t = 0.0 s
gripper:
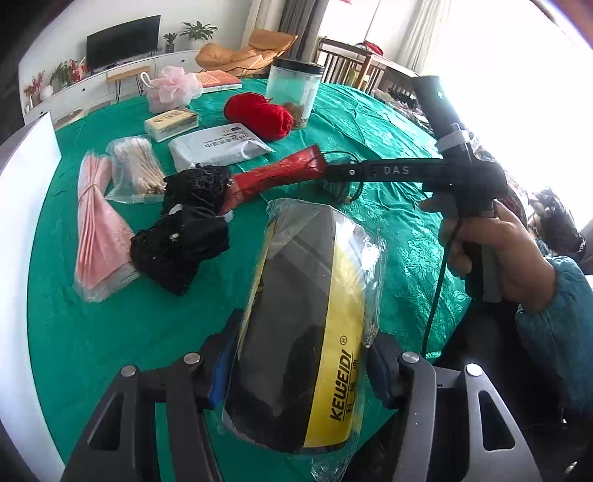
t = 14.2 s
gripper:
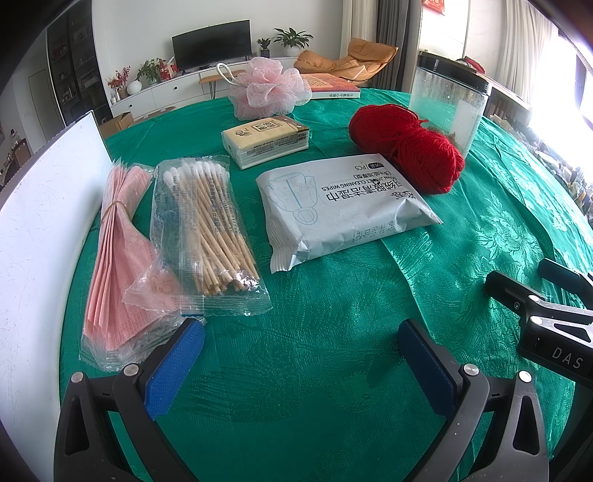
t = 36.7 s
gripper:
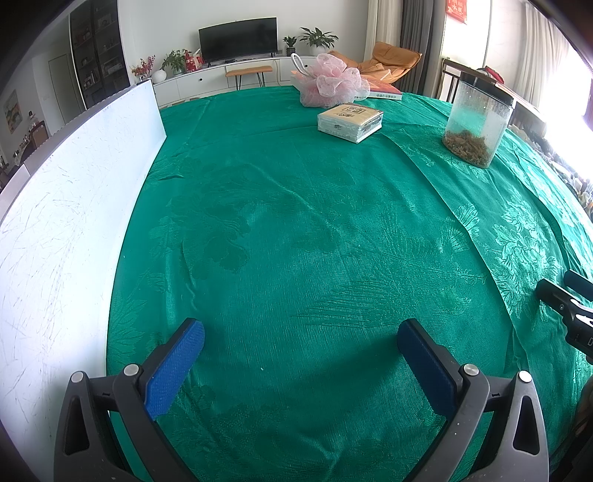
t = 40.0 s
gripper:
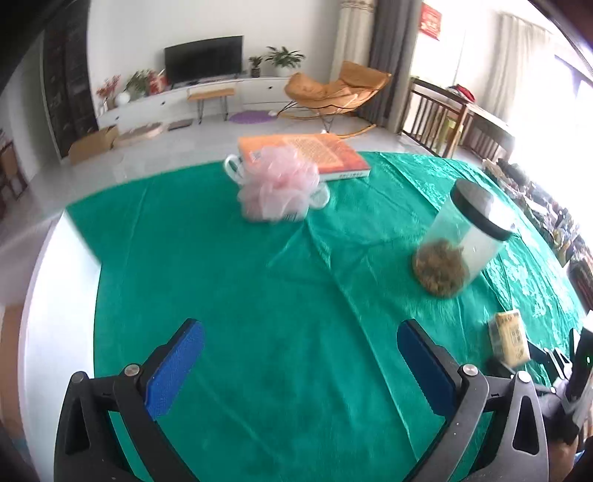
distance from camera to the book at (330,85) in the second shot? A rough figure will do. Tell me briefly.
Depth: 33 cm.
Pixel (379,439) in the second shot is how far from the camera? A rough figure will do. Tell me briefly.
8 cm.
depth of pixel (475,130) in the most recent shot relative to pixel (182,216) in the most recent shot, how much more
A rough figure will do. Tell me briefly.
Something like 176 cm.
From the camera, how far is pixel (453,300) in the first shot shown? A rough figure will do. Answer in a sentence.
I'd say 22 cm.
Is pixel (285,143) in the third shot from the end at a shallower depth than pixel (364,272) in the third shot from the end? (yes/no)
No
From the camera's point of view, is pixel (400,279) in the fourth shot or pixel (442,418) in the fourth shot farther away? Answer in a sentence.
Pixel (400,279) in the fourth shot is the more distant one.
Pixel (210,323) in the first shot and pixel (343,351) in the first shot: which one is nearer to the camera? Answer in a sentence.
Pixel (343,351) in the first shot is closest.
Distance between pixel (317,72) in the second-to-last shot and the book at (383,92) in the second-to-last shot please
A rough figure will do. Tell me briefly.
Estimated: 18 cm.
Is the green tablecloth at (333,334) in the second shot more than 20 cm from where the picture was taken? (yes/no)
No
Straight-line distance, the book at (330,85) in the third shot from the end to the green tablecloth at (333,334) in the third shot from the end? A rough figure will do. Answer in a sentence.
It comes to 41 cm.
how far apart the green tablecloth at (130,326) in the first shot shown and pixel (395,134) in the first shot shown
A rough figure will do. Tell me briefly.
Around 60 cm, point to point.
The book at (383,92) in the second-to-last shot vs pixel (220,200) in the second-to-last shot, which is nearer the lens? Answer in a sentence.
Pixel (220,200) in the second-to-last shot is the nearer one.
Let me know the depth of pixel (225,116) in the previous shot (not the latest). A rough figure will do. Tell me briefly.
Somewhere near 29 cm.
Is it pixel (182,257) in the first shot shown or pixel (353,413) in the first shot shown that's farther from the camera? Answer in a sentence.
Pixel (182,257) in the first shot shown is the more distant one.
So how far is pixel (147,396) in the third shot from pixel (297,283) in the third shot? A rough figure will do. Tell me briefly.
Just about 10 cm.
